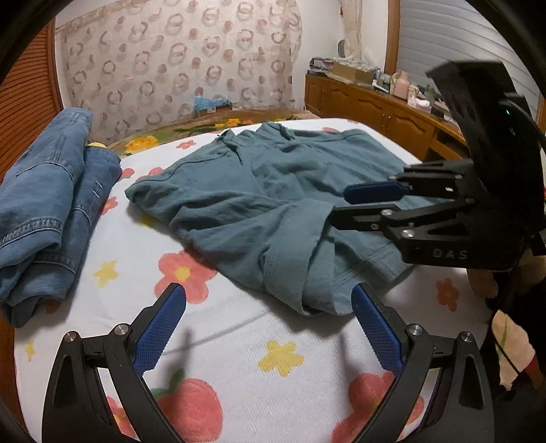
> Between the surface at (165, 324) and the surface at (151, 91), which is nearer the lens?
surface at (165, 324)
> From where this photo was taken, how far away is the surface at (155, 132)? Answer in centimeters. Leave out the unit.
103.4
> Say how far the surface at (420, 245) is from the surface at (151, 91). Answer in centimeters. Leave out the unit.
202.1
> Find which of the surface at (99, 183) and the surface at (445, 277) lies farther from the camera.
surface at (99, 183)
> Need the farther of the surface at (220, 192) and the surface at (420, 245) from the camera.
surface at (220, 192)
